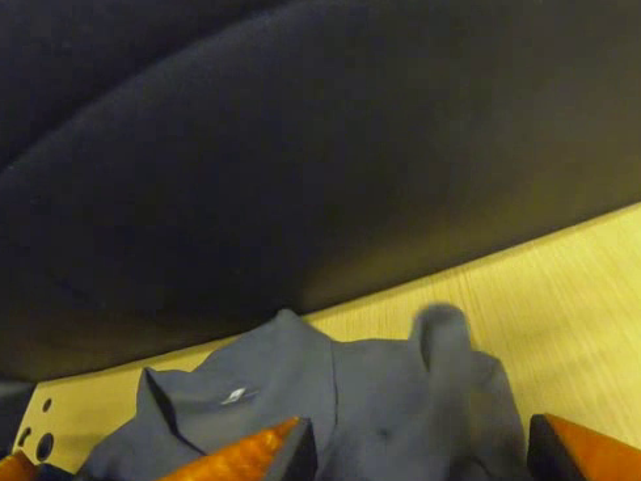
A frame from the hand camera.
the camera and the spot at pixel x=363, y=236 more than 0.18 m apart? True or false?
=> true
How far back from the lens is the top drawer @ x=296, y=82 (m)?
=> I can't see the top drawer here.
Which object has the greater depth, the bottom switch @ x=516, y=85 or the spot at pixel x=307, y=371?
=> I don't see any bottom switch in this image.
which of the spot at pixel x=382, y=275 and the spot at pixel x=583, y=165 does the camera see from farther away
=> The spot at pixel x=382, y=275 is further away.
